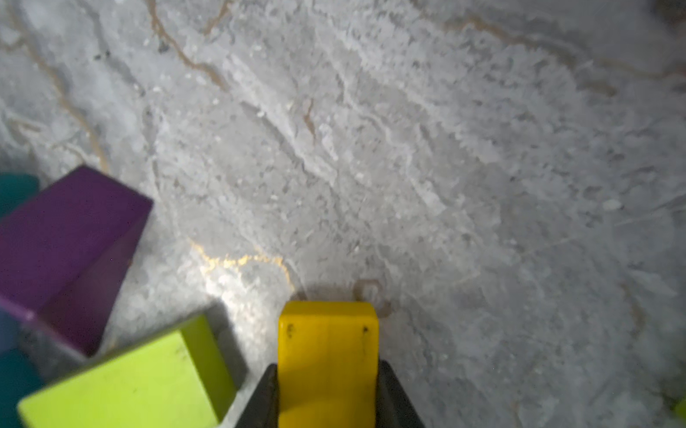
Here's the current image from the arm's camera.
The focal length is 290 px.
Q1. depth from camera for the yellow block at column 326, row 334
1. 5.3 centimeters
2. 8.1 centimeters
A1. 2

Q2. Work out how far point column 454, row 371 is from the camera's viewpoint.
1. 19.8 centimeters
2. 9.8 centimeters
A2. 2

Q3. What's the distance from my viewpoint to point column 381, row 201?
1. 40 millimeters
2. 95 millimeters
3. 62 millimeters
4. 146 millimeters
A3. 2

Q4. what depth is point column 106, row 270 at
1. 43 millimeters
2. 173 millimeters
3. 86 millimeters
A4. 3

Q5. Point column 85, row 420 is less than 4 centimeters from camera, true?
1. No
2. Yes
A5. 1

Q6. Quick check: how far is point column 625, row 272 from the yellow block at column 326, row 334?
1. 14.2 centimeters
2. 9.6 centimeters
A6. 2

